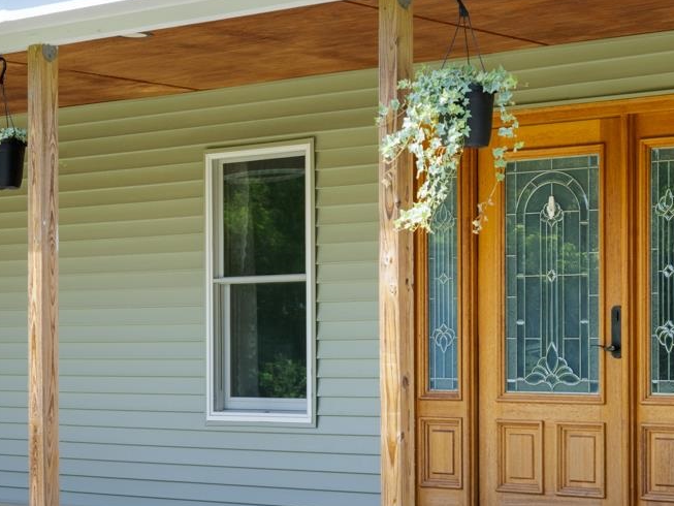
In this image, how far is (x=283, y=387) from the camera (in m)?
8.14

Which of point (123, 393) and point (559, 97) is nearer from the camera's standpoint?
point (559, 97)

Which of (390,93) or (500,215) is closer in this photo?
(390,93)

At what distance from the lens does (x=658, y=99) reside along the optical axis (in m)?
6.71

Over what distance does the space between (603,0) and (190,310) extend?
3516 millimetres

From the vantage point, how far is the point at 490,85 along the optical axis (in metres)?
5.06

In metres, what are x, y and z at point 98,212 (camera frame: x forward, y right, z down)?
(8.95, -1.34, -0.22)

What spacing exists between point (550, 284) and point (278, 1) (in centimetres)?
219

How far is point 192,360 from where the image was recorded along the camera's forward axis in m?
8.45

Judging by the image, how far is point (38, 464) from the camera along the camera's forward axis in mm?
6041

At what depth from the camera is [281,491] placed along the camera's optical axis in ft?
26.2

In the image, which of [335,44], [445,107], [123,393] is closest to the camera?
[445,107]

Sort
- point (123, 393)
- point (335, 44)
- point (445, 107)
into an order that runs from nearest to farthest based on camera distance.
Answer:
point (445, 107) → point (335, 44) → point (123, 393)

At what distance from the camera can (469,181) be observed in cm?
742

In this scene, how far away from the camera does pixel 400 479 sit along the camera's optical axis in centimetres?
501

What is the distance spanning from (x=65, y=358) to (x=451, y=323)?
2663 mm

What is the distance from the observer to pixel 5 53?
648 cm

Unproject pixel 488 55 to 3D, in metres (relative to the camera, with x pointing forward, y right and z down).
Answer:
(6.97, 0.68, -0.88)

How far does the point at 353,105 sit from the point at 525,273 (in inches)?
50.3

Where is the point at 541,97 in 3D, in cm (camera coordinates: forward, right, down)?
(708, 93, -70)

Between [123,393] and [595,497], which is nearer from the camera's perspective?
[595,497]

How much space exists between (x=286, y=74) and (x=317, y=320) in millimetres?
1231

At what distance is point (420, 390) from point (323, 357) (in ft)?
1.98
